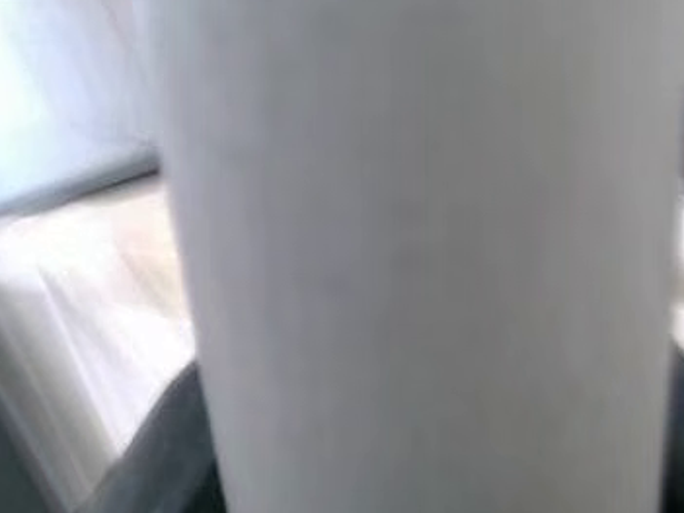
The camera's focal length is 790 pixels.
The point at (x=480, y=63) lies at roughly 4.9 centimetres from the camera.
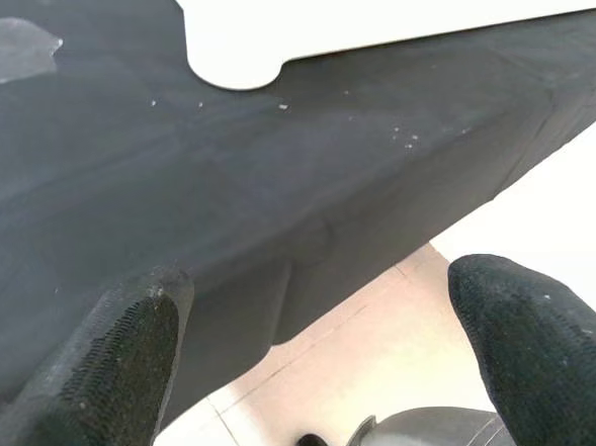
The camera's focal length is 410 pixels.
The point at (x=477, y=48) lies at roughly 32.3 centimetres from the camera.
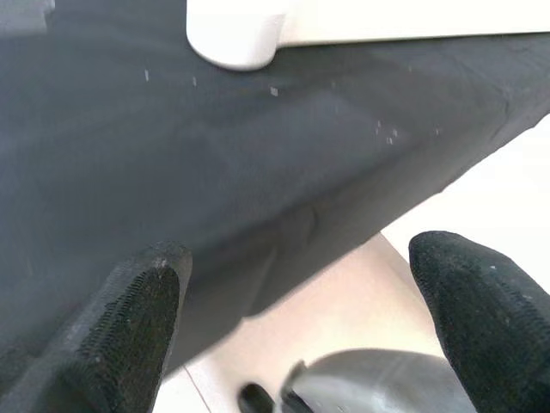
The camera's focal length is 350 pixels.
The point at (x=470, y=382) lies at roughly 7.4 centimetres from the camera.
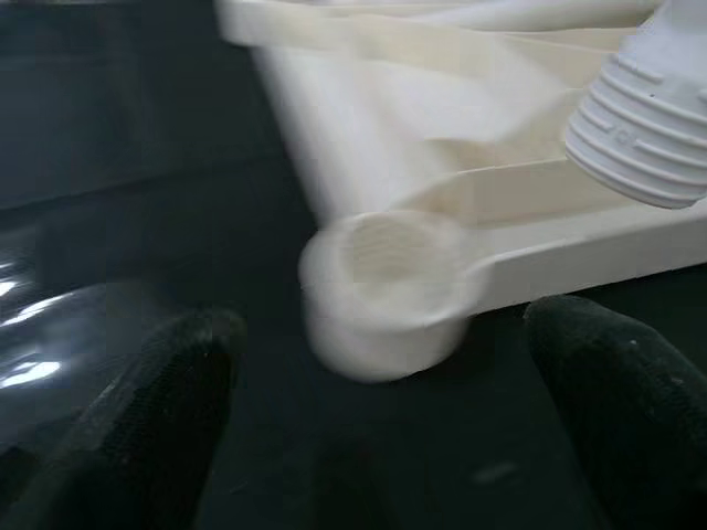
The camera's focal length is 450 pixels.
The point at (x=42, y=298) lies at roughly 19.6 centimetres from the camera.
